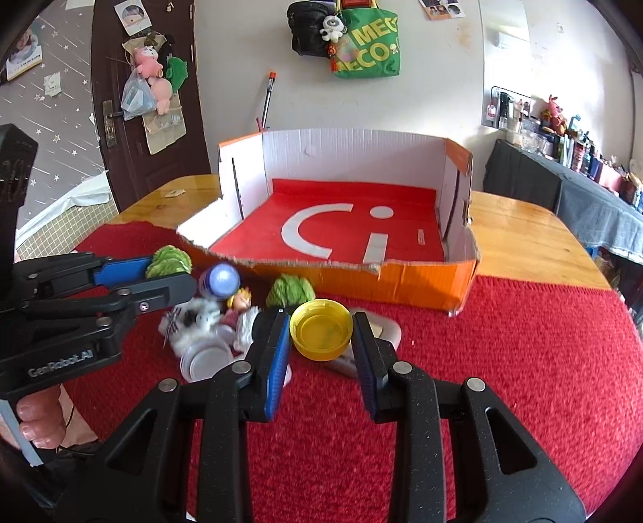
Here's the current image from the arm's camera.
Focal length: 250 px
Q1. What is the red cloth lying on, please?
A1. A wooden table.

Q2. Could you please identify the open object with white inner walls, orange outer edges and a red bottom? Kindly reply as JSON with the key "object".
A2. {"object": "cardboard box"}

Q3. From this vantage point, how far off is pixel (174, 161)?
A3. 130.1 cm, roughly.

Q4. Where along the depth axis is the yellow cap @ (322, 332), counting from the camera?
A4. Maybe 11.5 cm.

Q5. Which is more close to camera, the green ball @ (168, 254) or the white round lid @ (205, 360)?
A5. The green ball.

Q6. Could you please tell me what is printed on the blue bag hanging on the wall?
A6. The bag is green; it says "MOMS".

